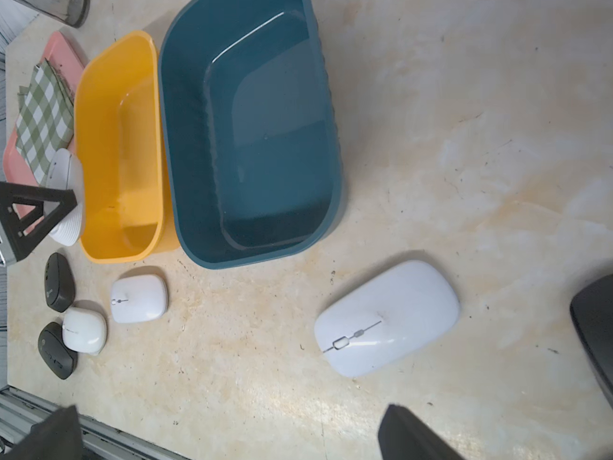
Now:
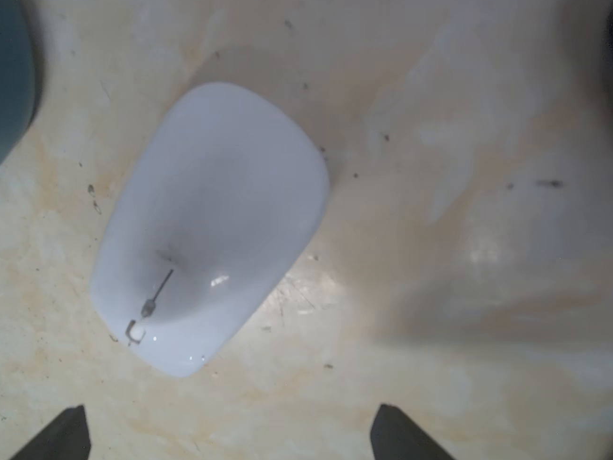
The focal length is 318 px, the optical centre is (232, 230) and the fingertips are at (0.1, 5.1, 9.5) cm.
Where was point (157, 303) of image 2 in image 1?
[365, 332]
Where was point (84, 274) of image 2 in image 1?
[304, 308]
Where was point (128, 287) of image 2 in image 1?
[352, 321]
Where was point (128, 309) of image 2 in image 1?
[344, 331]
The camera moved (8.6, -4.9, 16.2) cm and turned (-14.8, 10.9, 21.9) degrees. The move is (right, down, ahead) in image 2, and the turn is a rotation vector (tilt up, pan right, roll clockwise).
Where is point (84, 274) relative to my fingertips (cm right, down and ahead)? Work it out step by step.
Match in image 1: (304, 308)
Lens distortion: small
With the camera's turn undone = (304, 308) rotated by (14.8, -10.9, -21.9) degrees = (250, 206)
Shift in x = 250 − 84 = 166 px
Pixels from centre = 250 − 232 = 18 px
Depth = (focal length × move right − pixels from centre × move ahead) ÷ shift = (318 × 8.6 − 18 × 16.2) ÷ 166 = (2734.8 − 291.6) ÷ 166 = 2443.2 ÷ 166 = 14.7 cm
Right of the camera = (x − centre x) × depth ÷ focal length = (84 − 232) × 14.7 ÷ 318 = -6.8 cm
Down from the camera = (y − centre y) × depth ÷ focal length = (274 − 230) × 14.7 ÷ 318 = 2.0 cm
Offset = (right, down, depth) − fingertips = (-6.8, 2.0, 14.7) − (0.1, 5.1, 9.5) = (-6.9, -3.1, 5.2) cm
Would the fingertips close on that exact spot? no
